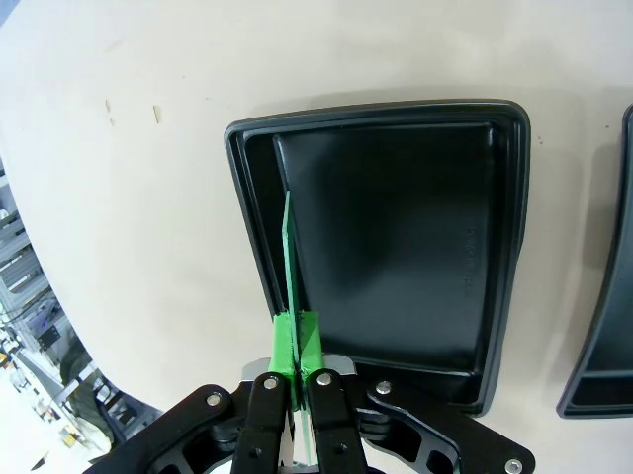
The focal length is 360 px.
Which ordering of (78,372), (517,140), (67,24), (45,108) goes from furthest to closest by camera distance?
(78,372) > (45,108) > (67,24) > (517,140)

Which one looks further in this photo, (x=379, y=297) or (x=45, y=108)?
(x=45, y=108)

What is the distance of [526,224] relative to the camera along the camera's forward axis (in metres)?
0.161

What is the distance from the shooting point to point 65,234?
342 mm

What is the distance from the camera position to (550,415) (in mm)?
211

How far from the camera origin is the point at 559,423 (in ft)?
0.695

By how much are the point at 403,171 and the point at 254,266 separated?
0.124 metres

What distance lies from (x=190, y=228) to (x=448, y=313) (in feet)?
0.613

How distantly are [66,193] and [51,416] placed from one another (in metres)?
2.054

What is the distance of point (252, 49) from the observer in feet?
0.561

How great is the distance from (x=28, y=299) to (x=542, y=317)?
220.0cm

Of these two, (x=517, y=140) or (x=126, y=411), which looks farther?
(x=126, y=411)

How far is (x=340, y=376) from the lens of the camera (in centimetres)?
10.8

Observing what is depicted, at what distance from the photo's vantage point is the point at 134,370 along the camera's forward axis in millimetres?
437

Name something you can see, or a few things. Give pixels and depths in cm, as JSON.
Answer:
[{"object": "ESD tray", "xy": [376, 111], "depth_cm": 13.9}]

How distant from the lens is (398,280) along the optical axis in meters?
0.205

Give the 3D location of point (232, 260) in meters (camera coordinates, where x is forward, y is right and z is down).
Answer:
(0.251, -0.061, 0.011)

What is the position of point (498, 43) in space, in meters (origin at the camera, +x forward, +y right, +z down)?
(0.127, 0.080, -0.089)
